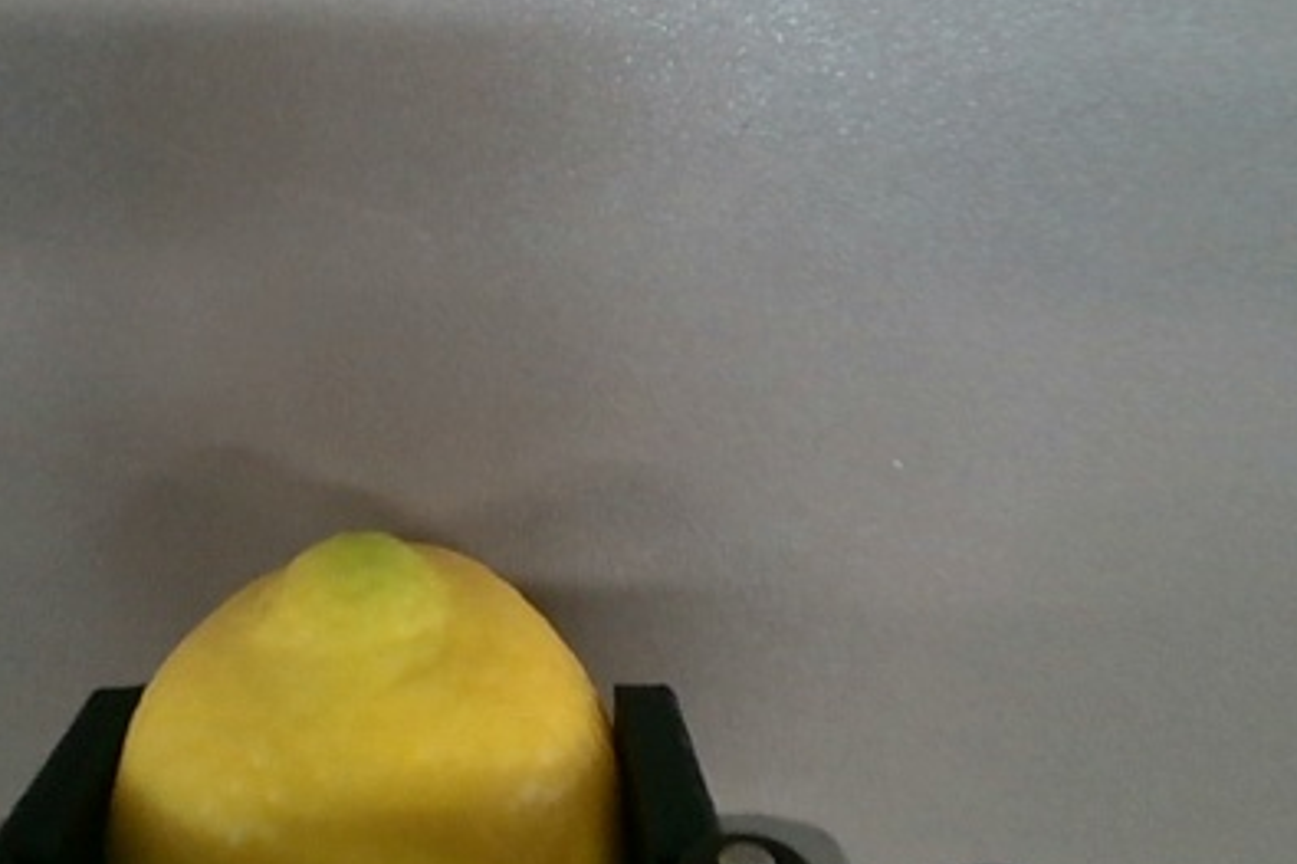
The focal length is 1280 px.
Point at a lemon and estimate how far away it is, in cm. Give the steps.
Position in the image: (366, 793)
Opposite edges: (113, 798), (615, 798)
Apparent size = 615 - 113 = 502 px
True size ≈ 5.4 cm
Depth = focal length × true size / apparent size = 1280 × 5.4 / 502 = 13.8 cm
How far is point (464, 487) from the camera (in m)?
0.175
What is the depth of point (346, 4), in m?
0.164
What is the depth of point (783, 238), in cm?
16.9
